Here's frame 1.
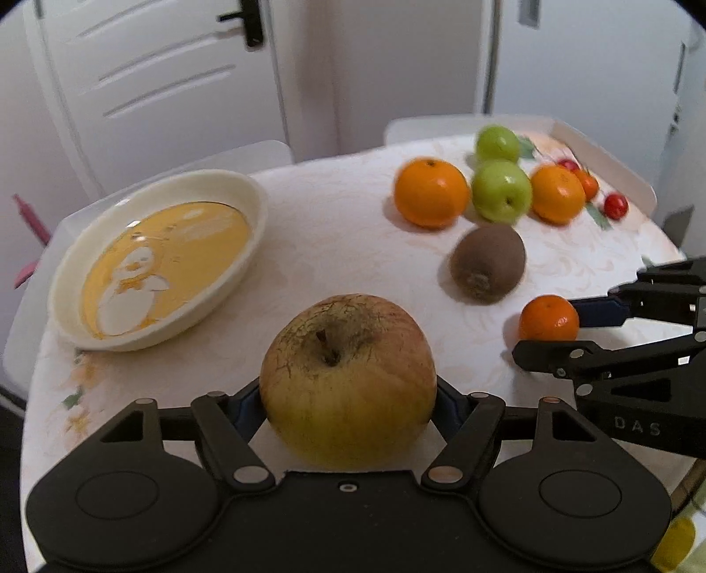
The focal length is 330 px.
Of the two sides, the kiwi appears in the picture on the right.
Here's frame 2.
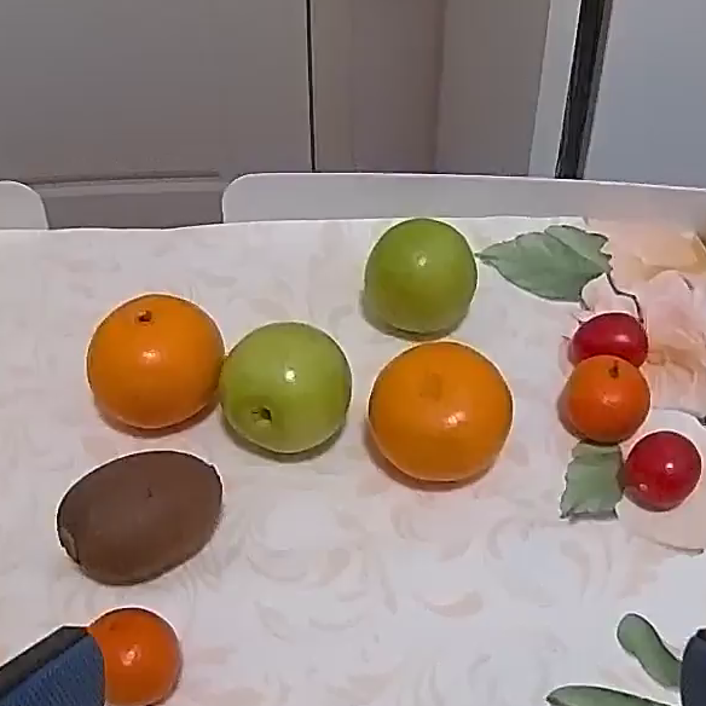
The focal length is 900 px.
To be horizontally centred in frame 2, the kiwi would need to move right.
